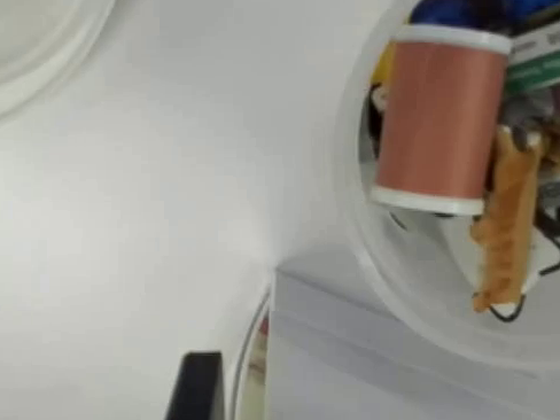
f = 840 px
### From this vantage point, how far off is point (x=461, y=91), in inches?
7.9 in

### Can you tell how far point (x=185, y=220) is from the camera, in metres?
0.291 m

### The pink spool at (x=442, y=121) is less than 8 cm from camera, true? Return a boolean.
False

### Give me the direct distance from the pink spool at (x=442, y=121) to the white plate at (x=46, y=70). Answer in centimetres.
12.4 cm

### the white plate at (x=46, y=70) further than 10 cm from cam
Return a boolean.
True

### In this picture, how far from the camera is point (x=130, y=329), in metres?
0.308 m

